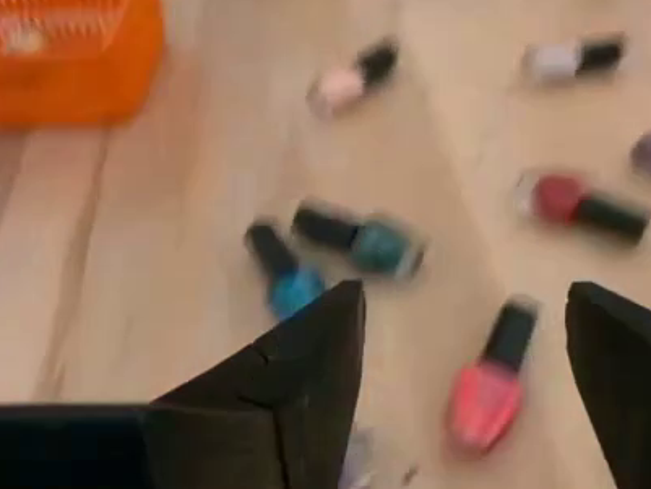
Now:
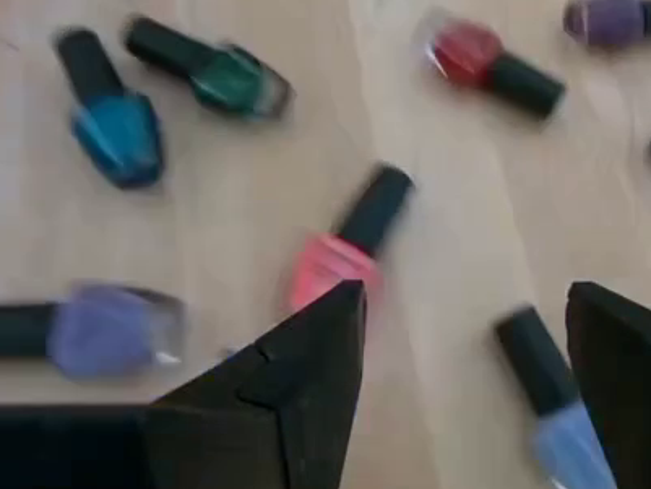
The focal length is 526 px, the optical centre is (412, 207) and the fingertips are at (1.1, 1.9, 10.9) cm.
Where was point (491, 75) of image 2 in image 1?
[584, 211]
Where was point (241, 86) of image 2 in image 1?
[390, 252]
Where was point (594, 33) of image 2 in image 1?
out of view
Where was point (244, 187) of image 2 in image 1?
[401, 335]
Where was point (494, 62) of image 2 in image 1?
[585, 200]
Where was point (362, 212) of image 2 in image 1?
[503, 344]
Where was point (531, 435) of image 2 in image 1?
out of view
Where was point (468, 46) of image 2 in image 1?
[562, 190]
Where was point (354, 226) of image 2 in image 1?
[494, 355]
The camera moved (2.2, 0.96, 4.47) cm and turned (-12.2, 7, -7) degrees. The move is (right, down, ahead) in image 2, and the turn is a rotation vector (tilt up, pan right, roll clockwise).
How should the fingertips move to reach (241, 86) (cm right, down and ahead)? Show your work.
Same point in image 1: (390, 252)
Lens distortion: small
With the camera's turn undone = (390, 252) rotated by (12.2, -7, 7) degrees = (326, 132)
Shift in x = 326 - 241 = 85 px
Pixels from centre = 326 - 412 = -86 px
Depth = (focal length × move right - pixels from centre × move ahead) / shift = (526 × 2.2 - (-86) × 4.47) / 85 = (1157.2 - (-384.42)) / 85 = 1541.62 / 85 = 18.1 cm
Right of the camera = (x - centre x) × depth / focal length = (241 - 412) × 18.1 / 526 = -5.9 cm
Down from the camera = (y - centre y) × depth / focal length = (86 - 207) × 18.1 / 526 = -4.2 cm
From the fingertips = (right, down, depth) - fingertips = (-5.9, -4.2, 18.1) - (1.1, 1.9, 10.9) = (-7.0, -6.1, 7.2) cm
Between the fingers? no
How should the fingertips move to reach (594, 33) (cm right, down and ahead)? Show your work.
Same point in image 1: out of view, so can't triangulate
Depth by eye ≈ 22.3 cm
Right of the camera = (x - centre x) × depth / focal length = (594 - 412) × 22.3 / 526 = 7.7 cm
Down from the camera = (y - centre y) × depth / focal length = (33 - 207) × 22.3 / 526 = -7.4 cm
From the fingertips = (right, down, depth) - fingertips = (7.7, -7.4, 22.3) - (1.1, 1.9, 10.9) = (6.6, -9.3, 11.4) cm
Between the fingers? no
